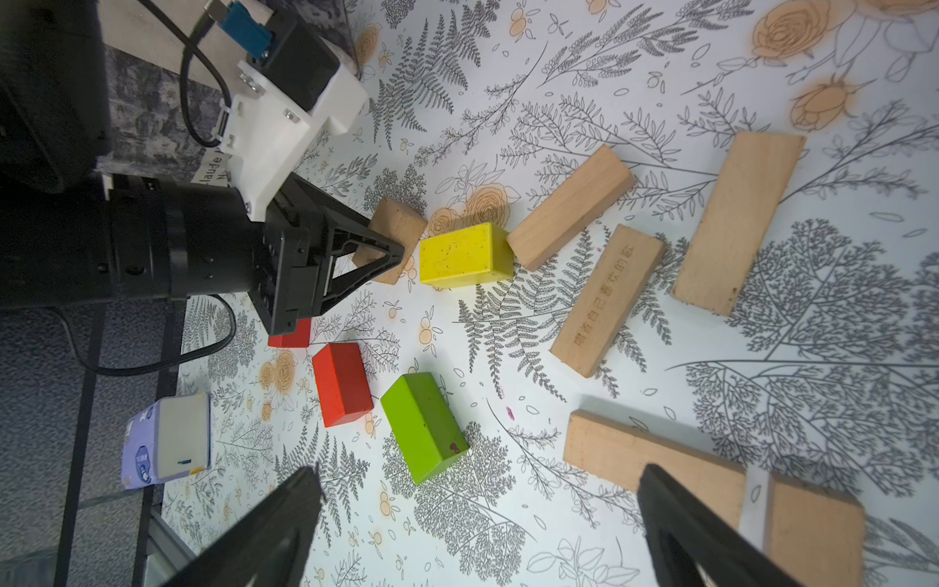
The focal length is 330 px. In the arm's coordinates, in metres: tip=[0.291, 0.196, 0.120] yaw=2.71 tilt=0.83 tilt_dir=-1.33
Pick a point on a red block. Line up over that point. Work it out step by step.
Red block: pixel (344, 392)
Spot straight below the gripper: (580, 424)
Error right in the image ≈ -0.191 m
Error up in the image ≈ 0.003 m
Image right, in the arm's axes = (cos(yaw), sin(yaw)) = (cos(2.71), sin(2.71)) = (-0.908, 0.418)
Image up, in the arm's axes = (-sin(yaw), cos(yaw)) = (-0.418, -0.908)
Move = error right × image right + error up × image up = -0.191 × (-0.908, 0.418) + 0.003 × (-0.418, -0.908) = (0.172, -0.083) m
New position = tip + move = (0.291, 0.196) + (0.172, -0.083) = (0.463, 0.113) m
Distance to move = √(0.172² + (-0.083)²) = 0.191 m
Lined up already (within 0.02 m)? 0.191 ≥ 0.02, so no
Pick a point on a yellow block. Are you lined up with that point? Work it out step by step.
Yellow block: pixel (464, 258)
Spot straight below the gripper: (580, 424)
Error right in the image ≈ -0.065 m
Error up in the image ≈ 0.091 m
Image right, in the arm's axes = (cos(yaw), sin(yaw)) = (cos(2.71), sin(2.71)) = (-0.908, 0.418)
Image up, in the arm's axes = (-sin(yaw), cos(yaw)) = (-0.418, -0.908)
Move = error right × image right + error up × image up = -0.065 × (-0.908, 0.418) + 0.091 × (-0.418, -0.908) = (0.021, -0.110) m
New position = tip + move = (0.291, 0.196) + (0.021, -0.110) = (0.312, 0.086) m
Distance to move = √(0.021² + (-0.110)²) = 0.112 m
Lined up (within 0.02 m)? 0.112 ≥ 0.02, so no
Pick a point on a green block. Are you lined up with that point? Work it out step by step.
Green block: pixel (425, 429)
Spot straight below the gripper: (580, 424)
Error right in the image ≈ -0.096 m
Error up in the image ≈ -0.012 m
Image right, in the arm's axes = (cos(yaw), sin(yaw)) = (cos(2.71), sin(2.71)) = (-0.908, 0.418)
Image up, in the arm's axes = (-sin(yaw), cos(yaw)) = (-0.418, -0.908)
Move = error right × image right + error up × image up = -0.096 × (-0.908, 0.418) + (-0.012) × (-0.418, -0.908) = (0.092, -0.029) m
New position = tip + move = (0.291, 0.196) + (0.092, -0.029) = (0.383, 0.167) m
Distance to move = √(0.092² + (-0.029)²) = 0.096 m
Lined up (within 0.02 m)? 0.096 ≥ 0.02, so no
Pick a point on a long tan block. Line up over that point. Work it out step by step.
Long tan block: pixel (754, 176)
Spot straight below the gripper: (580, 424)
Error right in the image ≈ 0.081 m
Error up in the image ≈ 0.108 m
Image right, in the arm's axes = (cos(yaw), sin(yaw)) = (cos(2.71), sin(2.71)) = (-0.908, 0.418)
Image up, in the arm's axes = (-sin(yaw), cos(yaw)) = (-0.418, -0.908)
Move = error right × image right + error up × image up = 0.081 × (-0.908, 0.418) + 0.108 × (-0.418, -0.908) = (-0.119, -0.064) m
New position = tip + move = (0.291, 0.196) + (-0.119, -0.064) = (0.172, 0.132) m
Distance to move = √((-0.119)² + (-0.064)²) = 0.135 m
Lined up already (within 0.02 m)? 0.135 ≥ 0.02, so no
